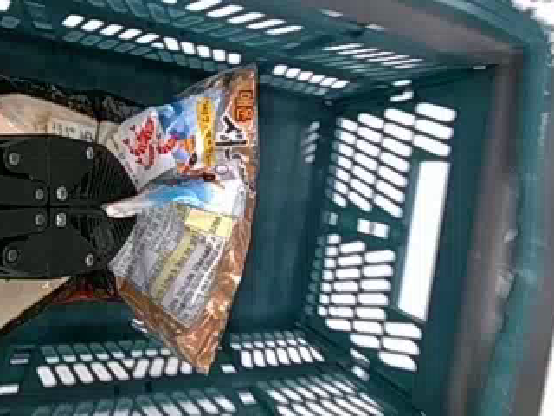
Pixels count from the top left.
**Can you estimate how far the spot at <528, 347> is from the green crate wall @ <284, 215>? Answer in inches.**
It's about 79.3 inches.

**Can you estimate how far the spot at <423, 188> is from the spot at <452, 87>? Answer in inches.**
It's about 2.2 inches.

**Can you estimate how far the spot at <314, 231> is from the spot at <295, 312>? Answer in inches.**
It's about 2.7 inches.

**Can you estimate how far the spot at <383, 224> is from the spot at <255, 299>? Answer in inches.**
It's about 4.7 inches.

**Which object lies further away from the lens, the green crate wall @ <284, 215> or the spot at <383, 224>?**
The green crate wall @ <284, 215>, it's more distant.

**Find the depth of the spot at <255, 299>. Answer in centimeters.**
Approximately 29.8 centimeters.

